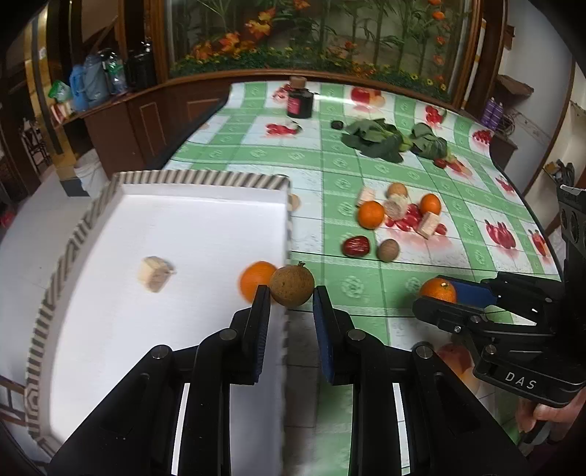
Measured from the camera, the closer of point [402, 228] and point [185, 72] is point [402, 228].
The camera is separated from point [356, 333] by 8 centimeters.
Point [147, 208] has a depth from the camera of 23 centimeters.
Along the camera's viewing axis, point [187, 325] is 16 centimeters out.
